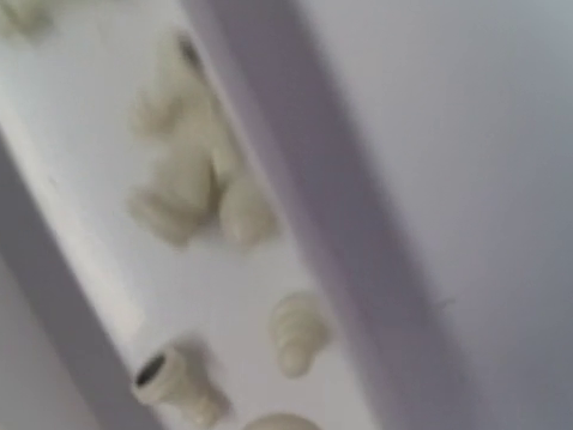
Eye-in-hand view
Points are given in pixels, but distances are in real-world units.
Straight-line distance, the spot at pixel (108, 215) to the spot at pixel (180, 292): 27 mm.
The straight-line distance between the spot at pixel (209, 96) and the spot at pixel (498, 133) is 67 mm.
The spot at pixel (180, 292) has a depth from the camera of 152 mm.
